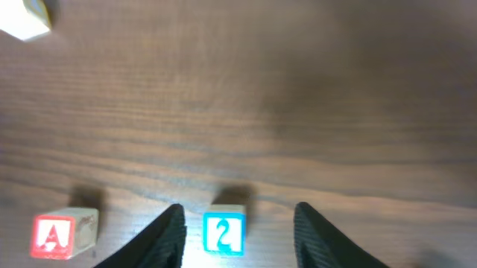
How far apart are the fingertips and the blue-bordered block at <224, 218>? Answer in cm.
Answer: 8.3 cm.
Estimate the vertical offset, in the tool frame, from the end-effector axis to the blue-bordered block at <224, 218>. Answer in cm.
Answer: Down: 5.7 cm.
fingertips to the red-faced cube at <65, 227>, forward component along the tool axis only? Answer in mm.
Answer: 61 mm.
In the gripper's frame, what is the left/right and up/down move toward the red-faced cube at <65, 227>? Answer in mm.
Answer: Left: 129 mm and down: 68 mm.
